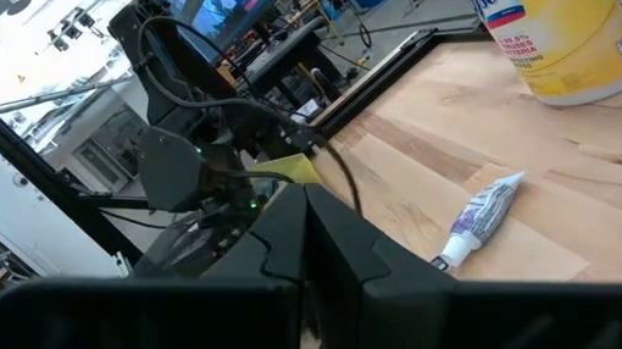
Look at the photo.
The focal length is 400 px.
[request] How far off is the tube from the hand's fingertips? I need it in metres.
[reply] From the fingertips, the distance to the tube comes to 0.274 metres.
